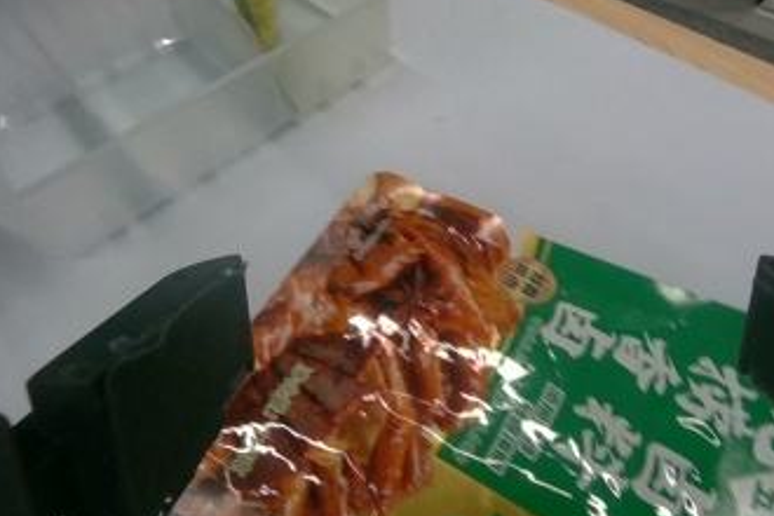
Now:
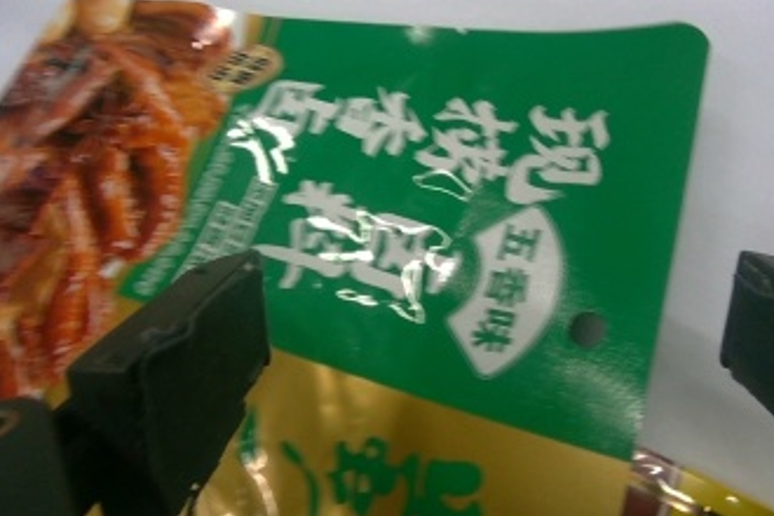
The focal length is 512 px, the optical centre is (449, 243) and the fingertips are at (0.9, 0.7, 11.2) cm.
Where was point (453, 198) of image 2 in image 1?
[710, 443]
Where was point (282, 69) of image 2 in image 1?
[557, 289]
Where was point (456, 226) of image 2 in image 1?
[713, 469]
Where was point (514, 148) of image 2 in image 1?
[757, 415]
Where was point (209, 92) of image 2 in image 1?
[506, 297]
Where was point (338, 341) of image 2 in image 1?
out of view
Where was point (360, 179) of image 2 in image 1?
[634, 407]
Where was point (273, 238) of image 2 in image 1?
[567, 441]
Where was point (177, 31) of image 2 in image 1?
[468, 231]
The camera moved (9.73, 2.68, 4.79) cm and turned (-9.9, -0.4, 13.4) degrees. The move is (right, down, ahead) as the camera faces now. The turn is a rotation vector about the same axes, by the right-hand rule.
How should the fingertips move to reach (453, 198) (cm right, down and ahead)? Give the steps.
In image 1: (710, 443)
Lens distortion: small
With the camera's turn undone = (710, 443) rotated by (9.9, 0.4, -13.4) degrees = (732, 285)
Parallax in x = 732 − 453 = 279 px
Pixels from centre = 732 − 449 = 283 px
Depth = (focal length × move right − pixels from centre × move ahead) / parallax = (512 × 9.73 − 283 × 4.79) / 279 = (4981.76 − 1355.57) / 279 = 3626.19 / 279 = 13.0 cm
Right of the camera = (x − centre x) × depth / focal length = (453 − 449) × 13.0 / 512 = 0.1 cm
Down from the camera = (y − centre y) × depth / focal length = (198 − 243) × 13.0 / 512 = -1.1 cm
Offset = (right, down, depth) − fingertips = (0.1, -1.1, 13.0) − (0.9, 0.7, 11.2) = (-0.8, -1.8, 1.8) cm
Between the fingers? no
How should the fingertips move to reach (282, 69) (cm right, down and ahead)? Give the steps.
In image 1: (557, 289)
Lens distortion: small
With the camera's turn undone = (557, 289) rotated by (9.9, 0.4, -13.4) degrees = (559, 174)
Parallax in x = 559 − 282 = 277 px
Pixels from centre = 559 − 449 = 110 px
Depth = (focal length × move right − pixels from centre × move ahead) / parallax = (512 × 9.73 − 110 × 4.79) / 277 = (4981.76 − 526.9) / 277 = 4454.86 / 277 = 16.1 cm
Right of the camera = (x − centre x) × depth / focal length = (282 − 449) × 16.1 / 512 = -5.3 cm
Down from the camera = (y − centre y) × depth / focal length = (69 − 243) × 16.1 / 512 = -5.5 cm
Offset = (right, down, depth) − fingertips = (-5.3, -5.5, 16.1) − (0.9, 0.7, 11.2) = (-6.2, -6.2, 4.9) cm
Between the fingers? no
